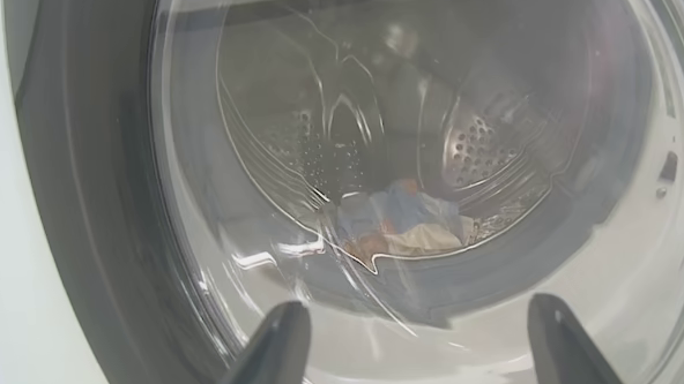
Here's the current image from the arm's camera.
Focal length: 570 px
From where this photo was taken, how far away is pixel 172,245 in inches? Tell me briefly.
About 15.4 in from the camera.

Give me the depth of pixel 116,103. (in inches) Tell me briefly.
14.3 in or so.

i need the depth for pixel 95,326
(in inches) Answer in a sentence.
It's roughly 15.8 in from the lens.

Estimate the real-world distance between pixel 37,88 and pixel 95,326. (in inches) Tell me briefly.
About 6.3 in, straight-line.

Let me know the depth of pixel 37,88. (in inches) Tell me briefly.
Roughly 13.6 in.

Not the pixel distance, the real one: how far is pixel 172,245 from pixel 177,91 in inches? Tell me briefly.
Estimated: 3.9 in.

what is distance of pixel 151,318 to the camera
(in inches) Tell me briefly.
Roughly 15.7 in.

